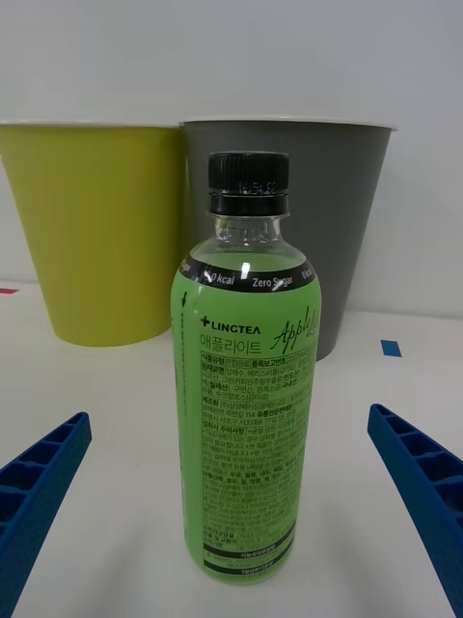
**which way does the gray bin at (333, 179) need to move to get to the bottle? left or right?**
Left

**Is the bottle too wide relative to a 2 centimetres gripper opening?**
Yep

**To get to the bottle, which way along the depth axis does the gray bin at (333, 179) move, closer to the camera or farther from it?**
Closer

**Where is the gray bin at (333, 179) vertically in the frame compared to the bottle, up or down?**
Up

